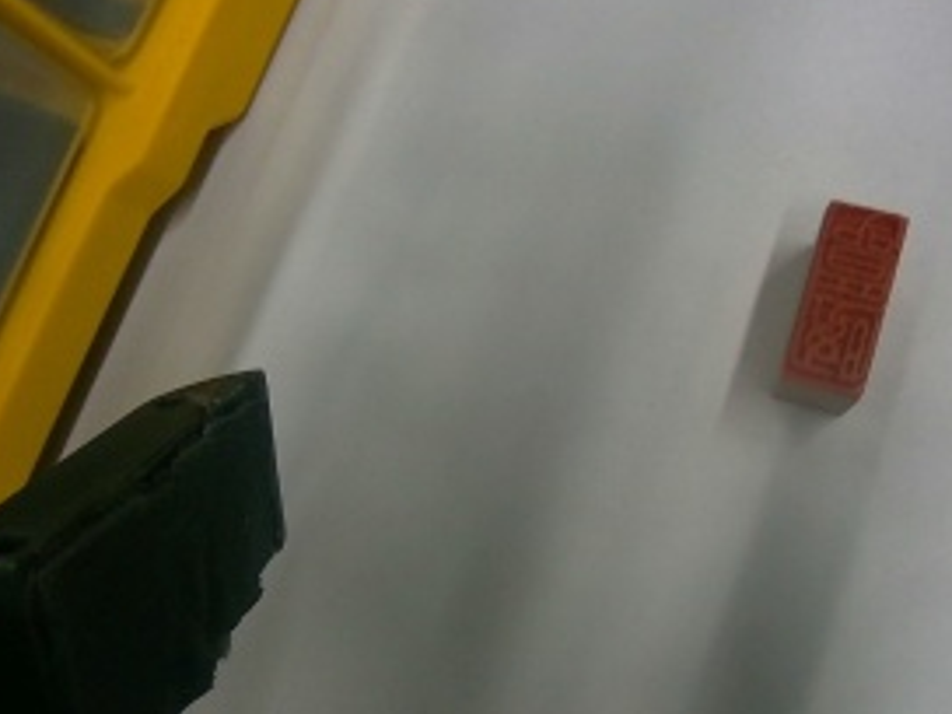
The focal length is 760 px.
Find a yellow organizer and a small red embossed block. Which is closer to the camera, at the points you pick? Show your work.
Yellow organizer: pixel (99, 57), depth ≈ 16.2 cm
Small red embossed block: pixel (862, 239), depth ≈ 13.9 cm
Compare the depths: 13.9 < 16.2
Closer: small red embossed block
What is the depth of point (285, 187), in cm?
18.9
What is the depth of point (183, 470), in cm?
6.9
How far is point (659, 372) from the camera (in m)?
0.164
